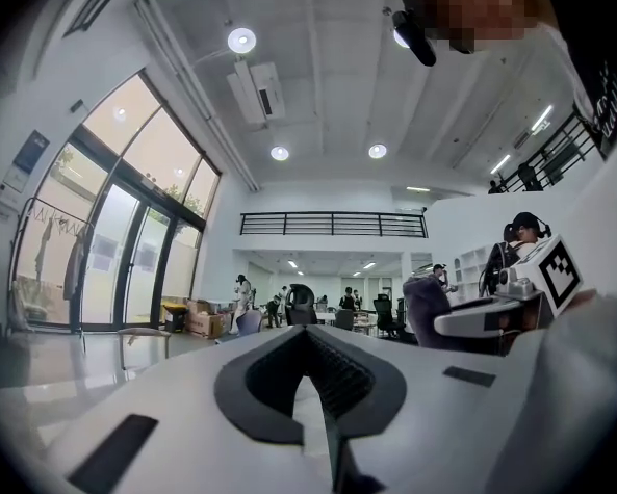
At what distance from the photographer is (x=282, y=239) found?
456.6cm

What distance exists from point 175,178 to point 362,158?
5.577 m

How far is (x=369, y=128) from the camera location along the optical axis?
3.984 meters

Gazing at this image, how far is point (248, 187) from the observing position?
522.8 cm

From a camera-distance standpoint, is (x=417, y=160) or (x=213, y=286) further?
(x=417, y=160)

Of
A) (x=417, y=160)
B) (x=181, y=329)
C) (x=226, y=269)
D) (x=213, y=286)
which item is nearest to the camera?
(x=181, y=329)

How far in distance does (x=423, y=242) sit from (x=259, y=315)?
15.879 feet

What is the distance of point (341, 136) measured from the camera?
4361 mm

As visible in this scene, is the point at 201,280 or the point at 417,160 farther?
the point at 417,160

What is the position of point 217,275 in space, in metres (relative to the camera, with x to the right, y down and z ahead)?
(-2.406, 0.745, 3.813)

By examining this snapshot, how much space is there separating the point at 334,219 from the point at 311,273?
2.851 m

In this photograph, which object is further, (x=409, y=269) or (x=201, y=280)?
(x=409, y=269)

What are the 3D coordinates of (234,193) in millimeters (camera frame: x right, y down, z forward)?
(-2283, -1663, 4504)

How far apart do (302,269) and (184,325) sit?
4.638 meters

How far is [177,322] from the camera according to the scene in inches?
93.29

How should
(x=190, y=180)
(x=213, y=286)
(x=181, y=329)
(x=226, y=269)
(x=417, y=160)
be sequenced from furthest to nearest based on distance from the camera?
(x=417, y=160)
(x=226, y=269)
(x=213, y=286)
(x=190, y=180)
(x=181, y=329)

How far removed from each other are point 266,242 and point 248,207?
1.560m

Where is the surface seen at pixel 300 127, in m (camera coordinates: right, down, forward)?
(-0.227, -3.584, 4.077)

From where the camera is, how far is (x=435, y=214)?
3.731 metres

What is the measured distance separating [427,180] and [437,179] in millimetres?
514

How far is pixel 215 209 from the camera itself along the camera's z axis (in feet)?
12.277

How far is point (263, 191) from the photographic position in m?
5.251

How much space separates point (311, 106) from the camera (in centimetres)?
347.6
